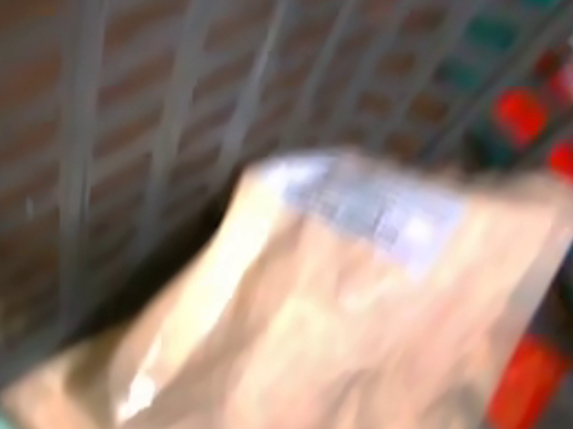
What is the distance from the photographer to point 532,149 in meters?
0.325

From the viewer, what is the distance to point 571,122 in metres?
0.307

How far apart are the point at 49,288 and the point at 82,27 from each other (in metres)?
0.105

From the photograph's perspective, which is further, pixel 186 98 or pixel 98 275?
pixel 98 275

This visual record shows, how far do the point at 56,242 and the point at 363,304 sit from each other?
0.114 metres

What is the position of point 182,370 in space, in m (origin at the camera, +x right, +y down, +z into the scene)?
(-0.037, 0.055, 0.251)

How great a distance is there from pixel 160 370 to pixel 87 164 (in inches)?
3.76

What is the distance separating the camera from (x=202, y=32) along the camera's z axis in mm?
175

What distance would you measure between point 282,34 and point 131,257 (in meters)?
0.095

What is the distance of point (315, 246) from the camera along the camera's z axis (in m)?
0.270

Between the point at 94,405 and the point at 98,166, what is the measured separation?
0.110 m

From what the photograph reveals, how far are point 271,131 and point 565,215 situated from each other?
118mm

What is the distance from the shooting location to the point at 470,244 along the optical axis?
10.95 inches

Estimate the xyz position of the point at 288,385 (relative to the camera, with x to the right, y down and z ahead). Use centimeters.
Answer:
(0.0, 5.9, 25.0)

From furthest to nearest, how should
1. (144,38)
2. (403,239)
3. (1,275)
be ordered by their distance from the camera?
(403,239) > (1,275) > (144,38)

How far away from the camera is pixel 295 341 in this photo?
254 mm

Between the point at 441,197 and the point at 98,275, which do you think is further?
the point at 441,197

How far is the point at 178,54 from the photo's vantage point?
0.174 m

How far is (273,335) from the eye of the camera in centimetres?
25.3

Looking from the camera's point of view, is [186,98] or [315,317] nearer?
[186,98]

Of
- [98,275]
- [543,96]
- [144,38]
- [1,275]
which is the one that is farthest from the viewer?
[543,96]

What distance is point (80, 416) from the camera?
0.837 feet

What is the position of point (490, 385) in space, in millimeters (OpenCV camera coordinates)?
(71, 62, 275)
